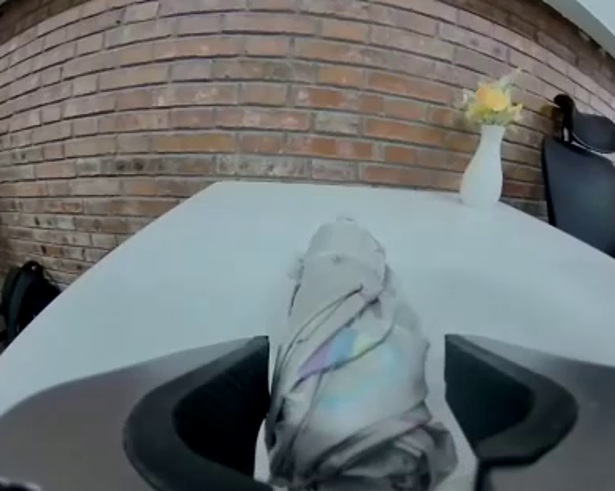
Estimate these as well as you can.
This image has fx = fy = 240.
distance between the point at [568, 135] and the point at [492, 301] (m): 0.71
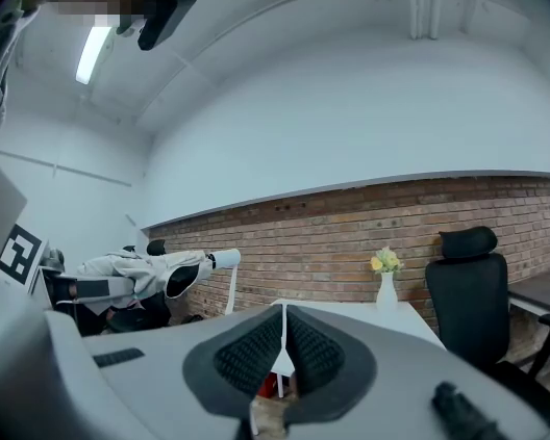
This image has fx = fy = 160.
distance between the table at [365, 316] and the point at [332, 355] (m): 0.79
